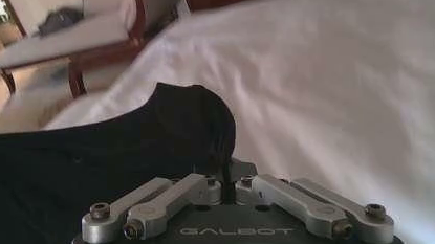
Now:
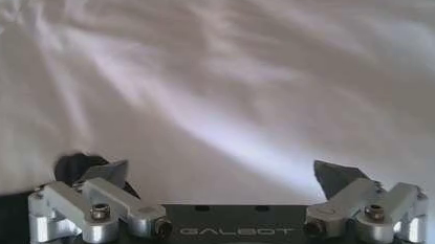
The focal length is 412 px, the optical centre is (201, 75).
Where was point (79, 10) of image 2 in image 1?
[274, 84]
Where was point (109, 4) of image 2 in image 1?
[303, 82]
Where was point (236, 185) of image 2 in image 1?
out of view
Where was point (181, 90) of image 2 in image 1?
[390, 188]
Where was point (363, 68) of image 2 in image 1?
out of view
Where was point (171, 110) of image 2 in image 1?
hidden
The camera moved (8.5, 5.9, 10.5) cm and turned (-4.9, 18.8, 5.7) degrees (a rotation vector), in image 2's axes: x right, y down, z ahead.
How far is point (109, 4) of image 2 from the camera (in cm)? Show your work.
Same point in image 1: (303, 82)
Lens distortion: small
With the camera's turn undone = (303, 82) rotated by (4.9, -18.8, -5.7) degrees = (164, 43)
Disparity in x = 164 − 109 = 55 px
Pixels from centre = 164 − 201 = -37 px
Depth = (focal length × move right − pixels from centre × move ahead) ÷ disparity = (412 × 8.5 − (-37) × 10.5) ÷ 55 = (3502 − (-388.5)) ÷ 55 = 3890.5 ÷ 55 = 70.7 cm
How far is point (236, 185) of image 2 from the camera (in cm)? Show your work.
Same point in image 1: out of view, so can't triangulate
Depth ≈ 33.3 cm
